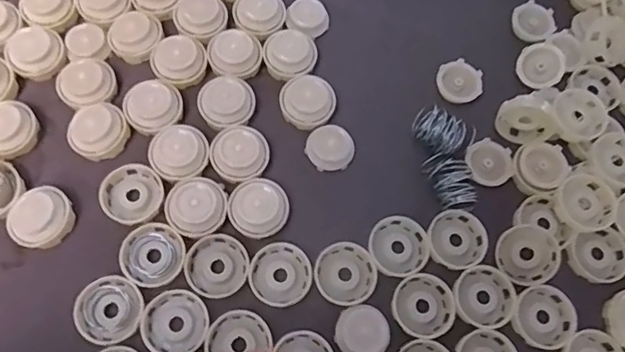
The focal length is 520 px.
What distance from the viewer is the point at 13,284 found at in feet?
1.638

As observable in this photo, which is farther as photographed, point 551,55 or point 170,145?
point 551,55

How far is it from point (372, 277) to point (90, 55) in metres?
0.386

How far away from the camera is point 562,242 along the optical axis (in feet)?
1.799

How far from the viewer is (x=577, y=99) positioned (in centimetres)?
58.8

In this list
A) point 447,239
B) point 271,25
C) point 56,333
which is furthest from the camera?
point 271,25

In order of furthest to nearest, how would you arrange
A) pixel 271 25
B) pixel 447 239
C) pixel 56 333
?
pixel 271 25 → pixel 447 239 → pixel 56 333

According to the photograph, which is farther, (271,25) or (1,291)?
(271,25)

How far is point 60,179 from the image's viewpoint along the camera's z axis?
54.4 centimetres

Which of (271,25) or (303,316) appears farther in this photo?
(271,25)

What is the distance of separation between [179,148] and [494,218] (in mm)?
338

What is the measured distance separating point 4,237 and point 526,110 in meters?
0.555

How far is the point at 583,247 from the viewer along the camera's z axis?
0.546 m

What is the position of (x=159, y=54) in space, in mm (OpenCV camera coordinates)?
(-164, -131, 563)

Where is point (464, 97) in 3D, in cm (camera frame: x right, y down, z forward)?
(17.5, -9.0, 60.3)

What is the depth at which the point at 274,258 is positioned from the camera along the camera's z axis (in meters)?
0.531

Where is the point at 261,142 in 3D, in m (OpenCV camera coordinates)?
(-0.053, -0.034, 0.542)

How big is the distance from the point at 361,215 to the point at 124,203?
0.799ft

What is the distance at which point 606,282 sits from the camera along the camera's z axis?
53.5cm

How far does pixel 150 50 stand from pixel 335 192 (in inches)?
10.01

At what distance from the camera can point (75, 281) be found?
50.3cm

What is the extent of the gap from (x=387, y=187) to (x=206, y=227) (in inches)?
7.71

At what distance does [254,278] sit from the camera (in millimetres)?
518
